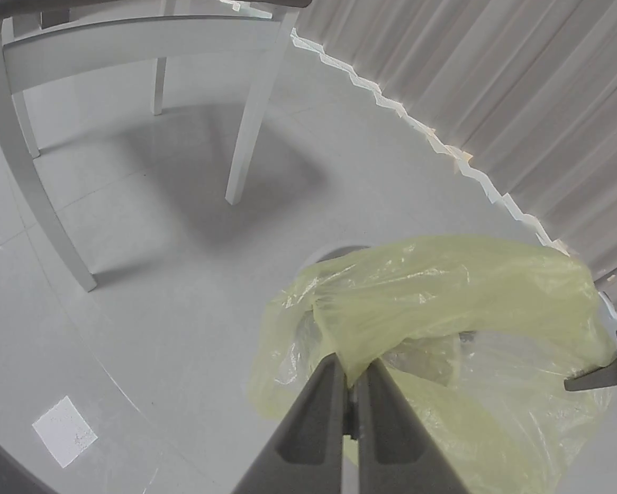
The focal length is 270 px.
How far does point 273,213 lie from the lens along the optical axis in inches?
24.80

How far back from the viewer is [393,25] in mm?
1017

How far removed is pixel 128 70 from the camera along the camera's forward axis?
0.71 metres

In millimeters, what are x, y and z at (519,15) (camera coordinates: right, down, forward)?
(871, -962, 689)

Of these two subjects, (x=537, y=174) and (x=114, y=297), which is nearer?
(x=114, y=297)

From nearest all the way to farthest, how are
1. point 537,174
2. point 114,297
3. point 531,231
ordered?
point 114,297, point 537,174, point 531,231

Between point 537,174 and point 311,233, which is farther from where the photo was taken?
point 537,174

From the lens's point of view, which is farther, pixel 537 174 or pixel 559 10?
pixel 537 174

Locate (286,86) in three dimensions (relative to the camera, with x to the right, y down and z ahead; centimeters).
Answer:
(-10.2, -63.3, 98.0)

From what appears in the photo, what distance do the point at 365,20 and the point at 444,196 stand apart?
1.01 meters

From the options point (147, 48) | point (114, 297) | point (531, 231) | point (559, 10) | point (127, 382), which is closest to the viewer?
point (147, 48)

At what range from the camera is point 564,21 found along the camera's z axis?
23.37 inches

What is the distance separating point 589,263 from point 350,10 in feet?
6.15

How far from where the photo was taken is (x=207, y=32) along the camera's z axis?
9.36 inches

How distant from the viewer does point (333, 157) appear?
828mm

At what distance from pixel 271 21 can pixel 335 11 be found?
132.5 centimetres

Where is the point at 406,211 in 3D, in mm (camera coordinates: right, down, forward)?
(306, -108, 814)

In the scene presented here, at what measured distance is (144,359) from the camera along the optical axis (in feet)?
1.28

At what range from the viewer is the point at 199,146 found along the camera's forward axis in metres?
0.65

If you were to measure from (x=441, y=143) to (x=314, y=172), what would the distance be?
2.808 ft

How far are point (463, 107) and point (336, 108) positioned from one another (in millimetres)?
614

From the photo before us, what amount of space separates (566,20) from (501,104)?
50.1 cm

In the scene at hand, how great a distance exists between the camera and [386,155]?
958mm
